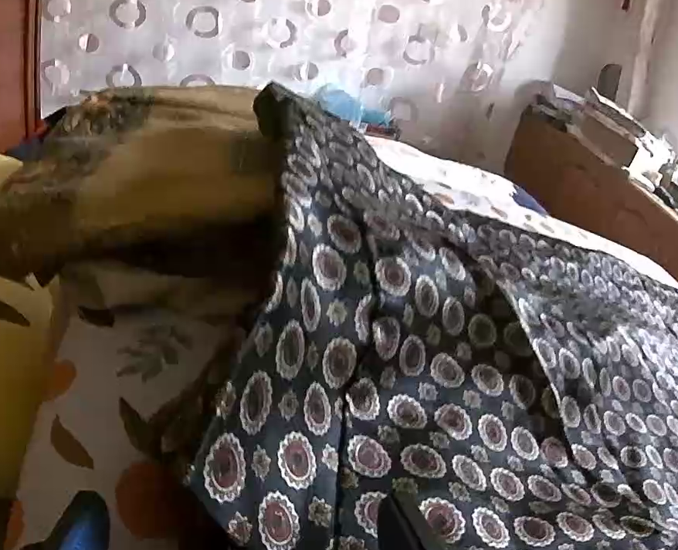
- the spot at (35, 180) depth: 190 millimetres
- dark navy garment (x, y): (448, 403)
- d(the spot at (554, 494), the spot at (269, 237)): 148 millimetres
